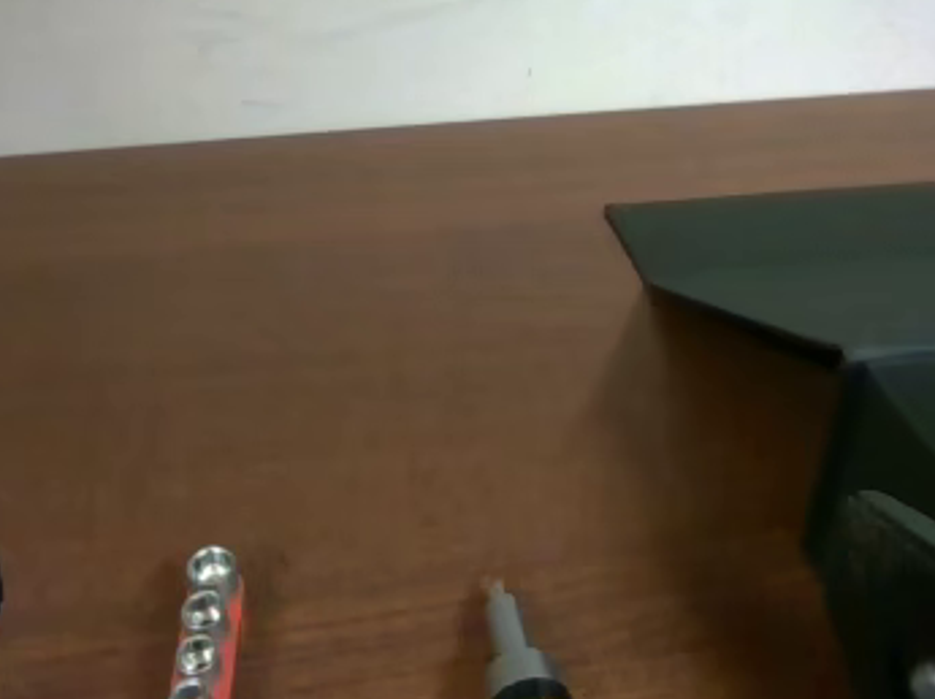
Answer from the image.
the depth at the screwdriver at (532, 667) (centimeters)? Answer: 24.2 cm
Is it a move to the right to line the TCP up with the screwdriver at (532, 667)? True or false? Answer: True
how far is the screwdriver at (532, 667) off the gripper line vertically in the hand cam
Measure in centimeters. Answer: 14.2 cm down
